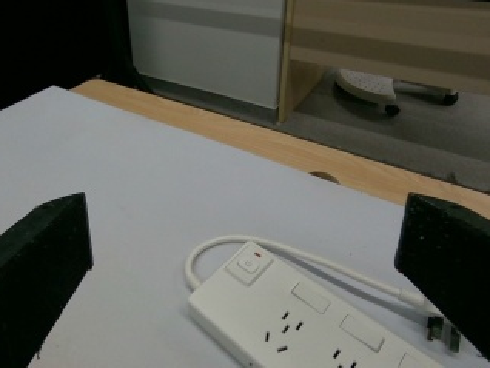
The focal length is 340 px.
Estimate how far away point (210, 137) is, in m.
0.54
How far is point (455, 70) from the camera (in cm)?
119.4
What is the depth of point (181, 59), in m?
1.72
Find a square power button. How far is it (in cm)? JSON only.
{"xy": [251, 259], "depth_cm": 30.3}
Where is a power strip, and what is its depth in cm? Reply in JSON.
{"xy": [281, 324], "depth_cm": 26.0}
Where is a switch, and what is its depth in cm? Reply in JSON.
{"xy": [367, 336], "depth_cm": 24.7}
